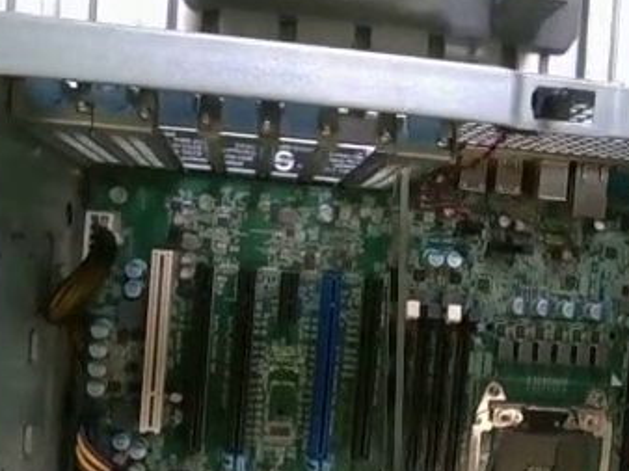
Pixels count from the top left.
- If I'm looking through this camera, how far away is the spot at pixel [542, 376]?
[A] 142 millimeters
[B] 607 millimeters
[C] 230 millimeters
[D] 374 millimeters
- D
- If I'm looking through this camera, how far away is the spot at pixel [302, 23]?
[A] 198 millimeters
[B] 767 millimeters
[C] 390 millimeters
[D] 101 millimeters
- C
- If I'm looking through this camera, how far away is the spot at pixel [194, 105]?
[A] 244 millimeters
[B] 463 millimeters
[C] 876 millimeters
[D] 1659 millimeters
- A
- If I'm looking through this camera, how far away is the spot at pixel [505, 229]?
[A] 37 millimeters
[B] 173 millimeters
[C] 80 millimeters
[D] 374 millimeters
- D
